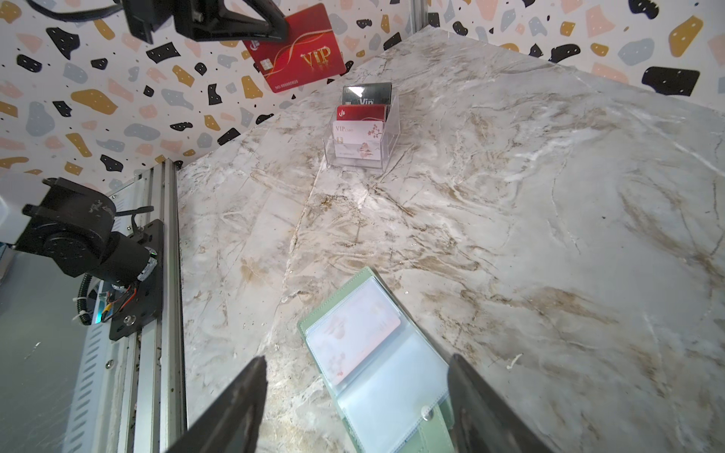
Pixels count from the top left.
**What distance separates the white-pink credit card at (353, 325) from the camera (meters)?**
0.266 meters

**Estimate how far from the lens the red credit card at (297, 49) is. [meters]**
0.232 meters

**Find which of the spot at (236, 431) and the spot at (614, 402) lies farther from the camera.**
the spot at (614, 402)

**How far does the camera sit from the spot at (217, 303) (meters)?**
0.340 meters

